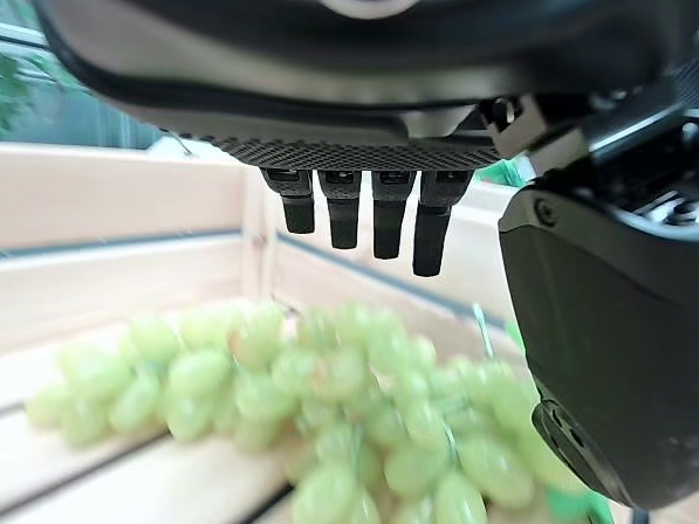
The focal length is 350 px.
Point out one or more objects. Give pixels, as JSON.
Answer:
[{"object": "green grapes", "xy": [317, 416]}]

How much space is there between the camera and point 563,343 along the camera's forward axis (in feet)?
0.221

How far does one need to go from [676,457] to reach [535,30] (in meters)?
0.073

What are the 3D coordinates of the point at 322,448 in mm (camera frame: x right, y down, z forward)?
(-12, 82, 152)

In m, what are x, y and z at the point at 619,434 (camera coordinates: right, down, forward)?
(0.051, 0.033, 0.064)

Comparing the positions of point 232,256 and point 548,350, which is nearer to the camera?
point 548,350

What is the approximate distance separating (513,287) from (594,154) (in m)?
0.031

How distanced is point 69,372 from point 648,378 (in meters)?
0.236

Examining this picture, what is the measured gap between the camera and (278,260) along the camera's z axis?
323 millimetres

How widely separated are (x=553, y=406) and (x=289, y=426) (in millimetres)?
133

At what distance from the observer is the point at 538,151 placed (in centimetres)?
6.0

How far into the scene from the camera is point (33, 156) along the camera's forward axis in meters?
0.234

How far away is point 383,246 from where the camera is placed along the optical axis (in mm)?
153

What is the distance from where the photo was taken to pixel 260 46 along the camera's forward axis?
47mm

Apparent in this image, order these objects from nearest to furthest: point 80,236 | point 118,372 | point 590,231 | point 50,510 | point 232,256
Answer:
point 590,231 < point 50,510 < point 118,372 < point 80,236 < point 232,256

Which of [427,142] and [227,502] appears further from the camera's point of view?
[227,502]

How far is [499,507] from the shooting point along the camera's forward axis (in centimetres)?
14.8

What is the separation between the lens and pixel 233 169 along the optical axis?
334 millimetres
